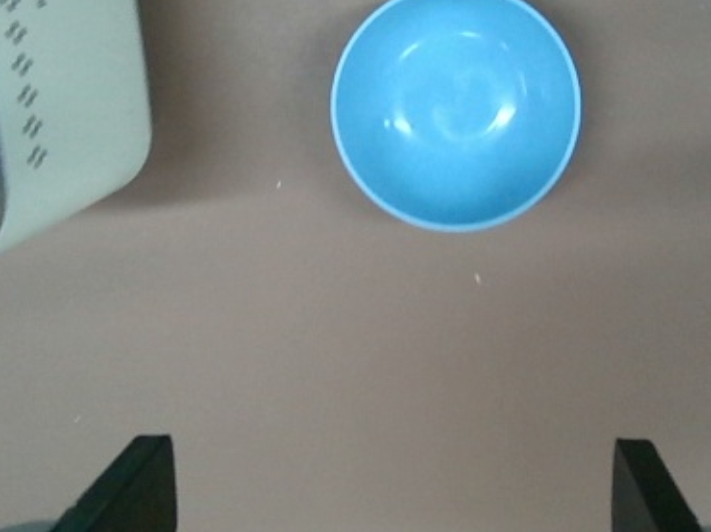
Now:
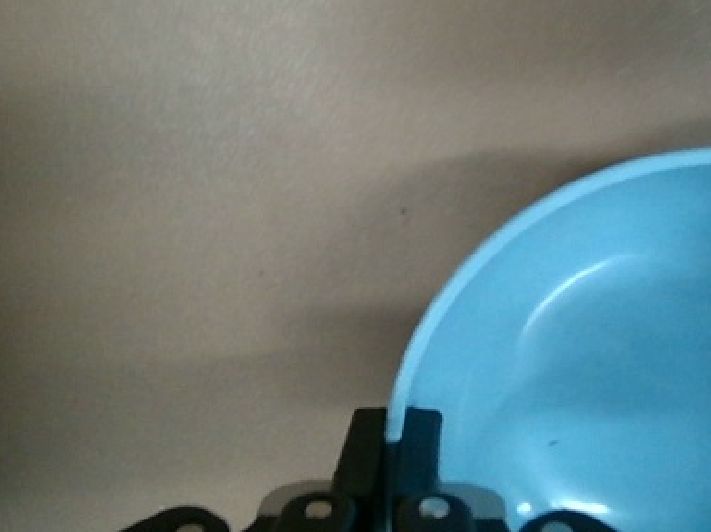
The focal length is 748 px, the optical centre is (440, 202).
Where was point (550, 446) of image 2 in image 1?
[440, 116]
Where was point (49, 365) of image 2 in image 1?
[220, 86]
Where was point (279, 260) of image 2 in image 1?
[325, 36]
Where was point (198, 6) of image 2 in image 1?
out of view
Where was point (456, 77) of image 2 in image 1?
out of view
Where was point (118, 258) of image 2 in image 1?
[254, 36]
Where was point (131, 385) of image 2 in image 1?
[257, 95]
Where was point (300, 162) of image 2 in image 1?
out of view
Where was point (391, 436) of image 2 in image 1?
on the gripper
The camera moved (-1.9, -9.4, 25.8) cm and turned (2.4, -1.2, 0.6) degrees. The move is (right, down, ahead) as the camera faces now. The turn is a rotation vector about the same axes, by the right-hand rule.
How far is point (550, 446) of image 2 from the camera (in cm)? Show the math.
Same point in image 1: (440, 116)
Lens distortion: small
Corrected for the turn = (440, 116) rotated by (-2.4, 1.2, -0.6) degrees = (455, 148)
Shift in y = 148 - 446 = -298 px
Pixels from centre = 148 - 202 = -54 px
Depth = (focal length * move down - pixels from centre * move ahead) / shift = (748 * (-9.4) - (-54) * 25.8) / (-298) = (-7031.2 - (-1393.2)) / (-298) = -5638 / (-298) = 18.9 cm
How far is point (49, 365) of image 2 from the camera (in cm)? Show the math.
Same point in image 1: (220, 86)
Lens distortion: small
Corrected for the turn = (220, 86) rotated by (-2.4, 1.2, -0.6) degrees = (237, 121)
Shift in y = 121 - 365 = -244 px
Pixels from centre = 121 - 202 = -81 px
Depth = (focal length * move down - pixels from centre * move ahead) / shift = (748 * (-9.4) - (-81) * 25.8) / (-244) = (-7031.2 - (-2089.8)) / (-244) = -4941.4 / (-244) = 20.3 cm
